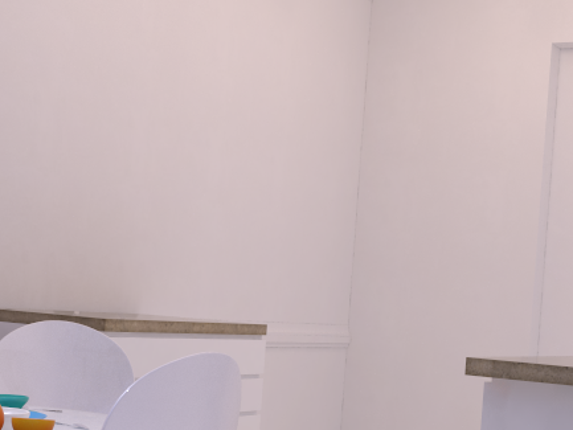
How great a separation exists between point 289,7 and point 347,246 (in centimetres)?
147

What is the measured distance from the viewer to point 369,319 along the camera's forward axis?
695 cm

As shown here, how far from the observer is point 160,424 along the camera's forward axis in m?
2.19

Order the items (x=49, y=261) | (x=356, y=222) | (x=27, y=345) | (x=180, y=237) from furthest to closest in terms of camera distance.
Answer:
(x=356, y=222)
(x=180, y=237)
(x=49, y=261)
(x=27, y=345)

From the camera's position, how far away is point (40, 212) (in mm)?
4837

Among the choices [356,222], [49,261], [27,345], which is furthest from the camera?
[356,222]

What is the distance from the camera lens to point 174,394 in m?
2.20

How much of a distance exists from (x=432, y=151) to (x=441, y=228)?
1.49 ft

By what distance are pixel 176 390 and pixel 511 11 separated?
16.2 feet

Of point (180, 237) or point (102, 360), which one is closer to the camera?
point (102, 360)

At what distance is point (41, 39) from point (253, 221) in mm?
1701

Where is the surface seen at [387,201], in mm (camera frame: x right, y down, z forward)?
(597, -77, 6970)

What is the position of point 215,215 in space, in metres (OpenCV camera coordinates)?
(-0.35, 0.00, 5.85)

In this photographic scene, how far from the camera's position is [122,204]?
207 inches

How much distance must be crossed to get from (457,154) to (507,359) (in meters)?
3.86

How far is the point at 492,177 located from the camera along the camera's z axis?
6625 mm

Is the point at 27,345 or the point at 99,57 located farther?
the point at 99,57

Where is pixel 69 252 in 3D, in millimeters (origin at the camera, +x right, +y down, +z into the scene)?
(-908, 159, 4981)

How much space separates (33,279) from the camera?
481 cm

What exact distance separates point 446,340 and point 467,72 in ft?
5.07

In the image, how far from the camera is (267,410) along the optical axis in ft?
20.7

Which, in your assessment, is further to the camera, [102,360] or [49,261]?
[49,261]

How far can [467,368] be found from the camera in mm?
2927
